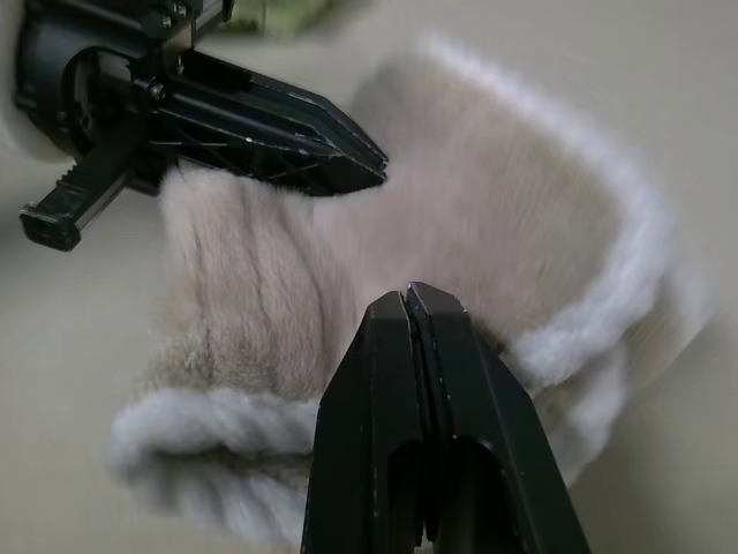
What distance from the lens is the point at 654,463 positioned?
98 mm

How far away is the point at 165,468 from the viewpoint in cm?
7.9

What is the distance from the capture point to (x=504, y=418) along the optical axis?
6.1 centimetres

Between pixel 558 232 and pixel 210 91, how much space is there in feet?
0.36

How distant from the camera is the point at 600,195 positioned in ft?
0.31

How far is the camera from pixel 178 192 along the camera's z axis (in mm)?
130

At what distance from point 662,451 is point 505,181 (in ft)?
0.23

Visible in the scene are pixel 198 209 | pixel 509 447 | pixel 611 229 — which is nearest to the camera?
pixel 509 447

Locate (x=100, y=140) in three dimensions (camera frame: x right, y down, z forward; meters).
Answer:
(-0.078, -0.040, 0.134)

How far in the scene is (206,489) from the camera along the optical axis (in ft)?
0.26

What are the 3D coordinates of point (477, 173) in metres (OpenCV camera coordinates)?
(0.030, -0.027, 0.120)

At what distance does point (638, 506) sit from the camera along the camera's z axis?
9.6 centimetres

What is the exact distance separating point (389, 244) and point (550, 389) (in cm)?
5.3

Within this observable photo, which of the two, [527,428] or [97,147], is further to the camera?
[97,147]

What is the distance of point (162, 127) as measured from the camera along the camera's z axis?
13.8 cm

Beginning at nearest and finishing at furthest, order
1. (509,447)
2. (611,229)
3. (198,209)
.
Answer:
(509,447), (611,229), (198,209)

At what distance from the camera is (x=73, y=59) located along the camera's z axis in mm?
121

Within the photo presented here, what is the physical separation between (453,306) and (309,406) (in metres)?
0.03

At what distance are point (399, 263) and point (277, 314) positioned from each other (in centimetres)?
3.2

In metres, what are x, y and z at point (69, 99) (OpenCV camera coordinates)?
(-0.083, -0.049, 0.126)

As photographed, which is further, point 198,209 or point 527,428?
point 198,209

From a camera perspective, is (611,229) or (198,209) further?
(198,209)
